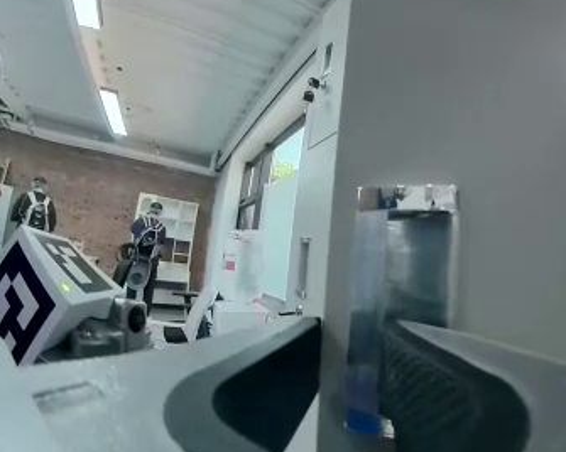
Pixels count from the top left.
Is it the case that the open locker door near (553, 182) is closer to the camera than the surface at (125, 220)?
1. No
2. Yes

2

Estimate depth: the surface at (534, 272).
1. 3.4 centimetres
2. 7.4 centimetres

2

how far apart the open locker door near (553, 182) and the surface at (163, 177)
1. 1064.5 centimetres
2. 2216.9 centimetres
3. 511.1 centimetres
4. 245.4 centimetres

3

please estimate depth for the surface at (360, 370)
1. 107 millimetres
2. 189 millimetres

1

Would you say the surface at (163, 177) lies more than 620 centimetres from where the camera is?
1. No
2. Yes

1

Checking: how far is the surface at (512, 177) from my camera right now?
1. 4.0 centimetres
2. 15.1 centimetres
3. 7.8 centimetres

3

